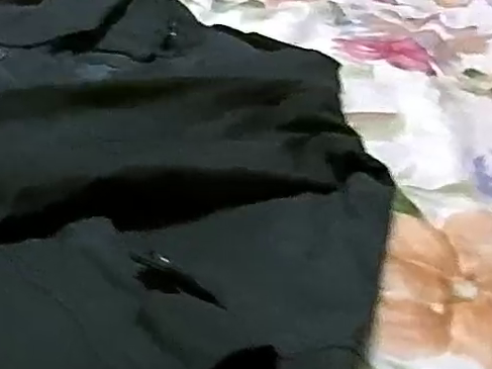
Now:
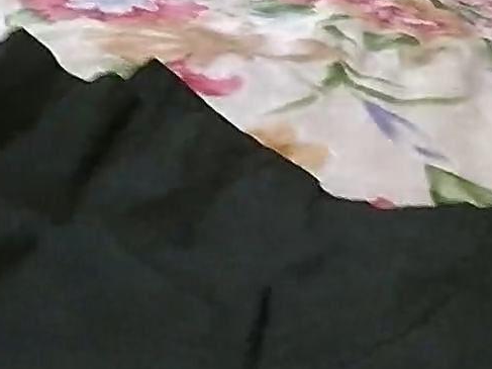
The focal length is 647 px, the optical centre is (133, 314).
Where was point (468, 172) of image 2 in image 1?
hidden
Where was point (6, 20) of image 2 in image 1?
out of view
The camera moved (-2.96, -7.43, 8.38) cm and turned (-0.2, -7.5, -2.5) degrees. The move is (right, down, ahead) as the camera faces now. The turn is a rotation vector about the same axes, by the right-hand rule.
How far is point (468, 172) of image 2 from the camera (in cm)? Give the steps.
Match in image 1: hidden, so can't triangulate
Estimated depth ≈ 36.7 cm
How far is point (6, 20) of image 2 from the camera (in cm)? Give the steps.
Match in image 1: out of view, so can't triangulate
Estimated depth ≈ 55.4 cm
